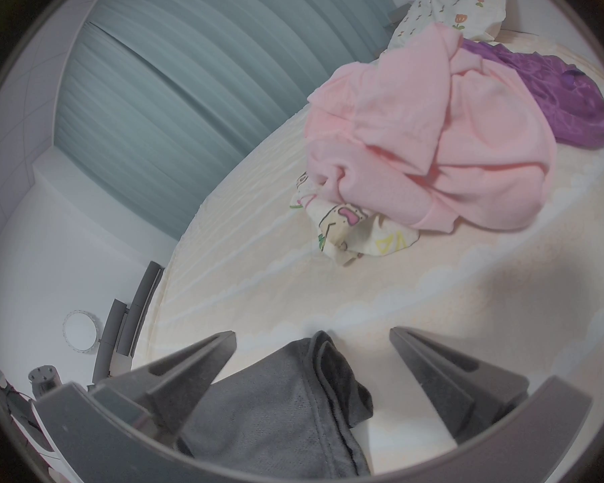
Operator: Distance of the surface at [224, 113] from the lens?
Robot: 110.8 centimetres
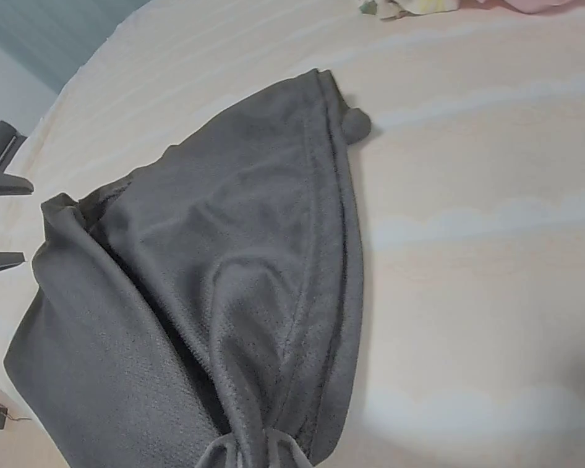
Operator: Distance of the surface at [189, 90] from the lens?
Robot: 33.6 centimetres
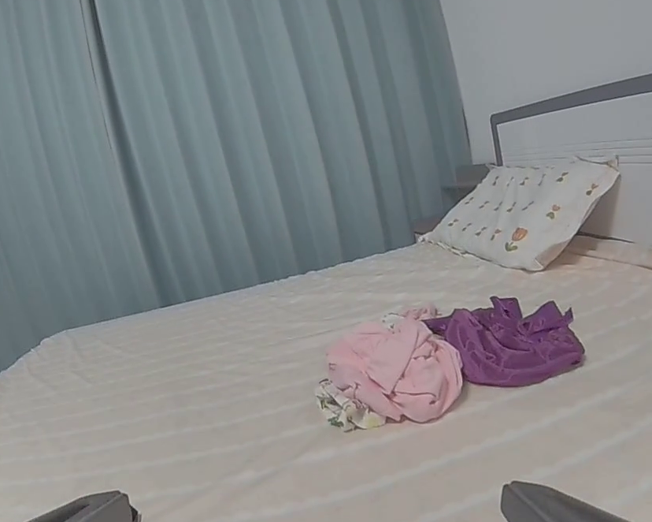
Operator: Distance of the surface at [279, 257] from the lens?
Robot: 191.2 centimetres
